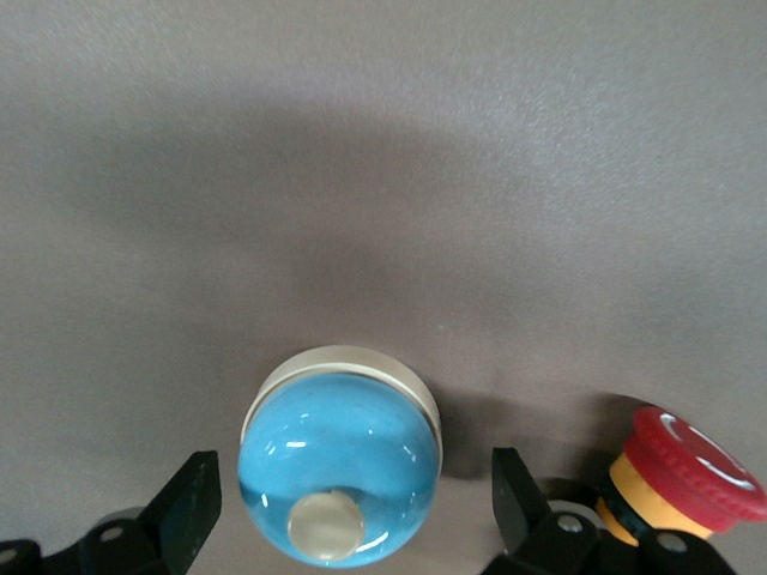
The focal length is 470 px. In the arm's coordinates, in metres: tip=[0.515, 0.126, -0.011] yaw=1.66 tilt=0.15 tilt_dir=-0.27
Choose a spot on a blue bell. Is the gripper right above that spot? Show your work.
Blue bell: pixel (339, 461)
Where the gripper would land: (355, 458)
Offset right in the image ≈ 0.001 m
Offset up in the image ≈ 0.027 m
Image right, in the arm's axes = (cos(yaw), sin(yaw)) = (cos(1.66), sin(1.66)) = (-0.089, 0.996)
Image up, in the arm's axes = (-sin(yaw), cos(yaw)) = (-0.996, -0.089)
Move = offset right * image right + offset up * image up = 0.001 * (-0.089, 0.996) + 0.027 * (-0.996, -0.089) = (-0.027, -0.001) m
Target = tip + move = (0.515, 0.126) + (-0.027, -0.001) = (0.488, 0.125) m
Distance to move = sqrt((-0.027)^2 + (-0.001)^2) = 0.027 m
Lined up (within 0.02 m)? 0.027 >= 0.02, so no
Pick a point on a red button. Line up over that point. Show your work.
Red button: pixel (688, 473)
Where the gripper would land: (355, 458)
Offset right in the image ≈ 0.093 m
Offset up in the image ≈ 0.020 m (measured parallel to the ground, though from here the point appears below the landing spot)
Image right, in the arm's axes = (cos(yaw), sin(yaw)) = (cos(1.66), sin(1.66)) = (-0.089, 0.996)
Image up, in the arm's axes = (-sin(yaw), cos(yaw)) = (-0.996, -0.089)
Move = offset right * image right + offset up * image up = 0.093 * (-0.089, 0.996) + 0.020 * (-0.996, -0.089) = (-0.028, 0.091) m
Target = tip + move = (0.515, 0.126) + (-0.028, 0.091) = (0.487, 0.217) m
Distance to move = sqrt((-0.028)^2 + 0.091^2) = 0.095 m
Lined up to begin with (within 0.02 m)? 0.095 >= 0.02, so no
